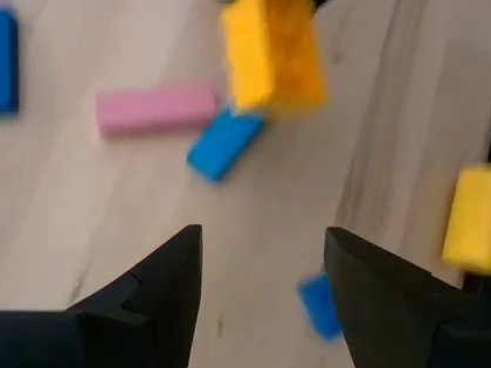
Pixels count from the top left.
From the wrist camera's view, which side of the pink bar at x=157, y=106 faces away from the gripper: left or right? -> Left
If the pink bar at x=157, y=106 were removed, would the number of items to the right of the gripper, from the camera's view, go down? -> No
